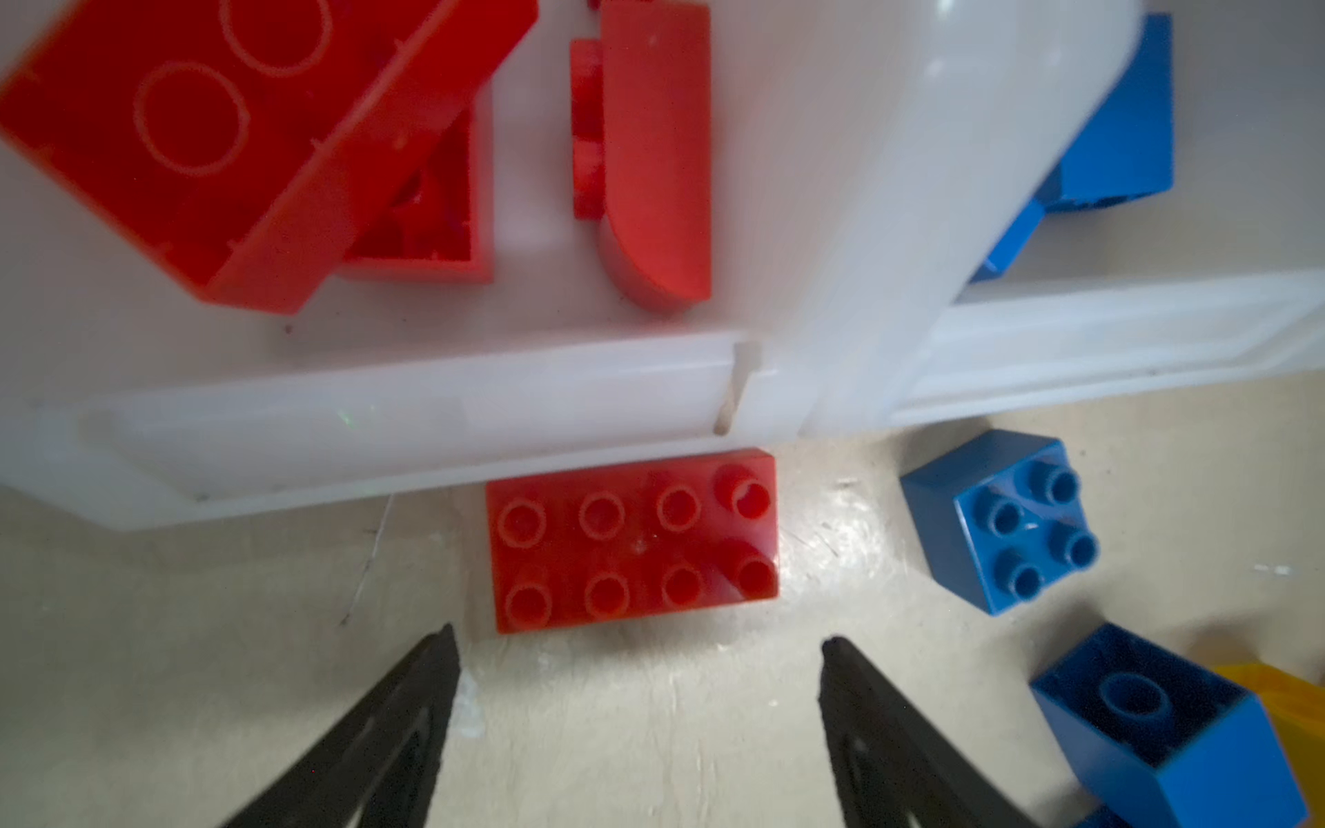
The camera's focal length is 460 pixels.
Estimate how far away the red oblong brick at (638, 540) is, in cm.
10.3
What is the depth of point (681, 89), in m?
0.08
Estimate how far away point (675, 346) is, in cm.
7.3
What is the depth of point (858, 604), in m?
0.13
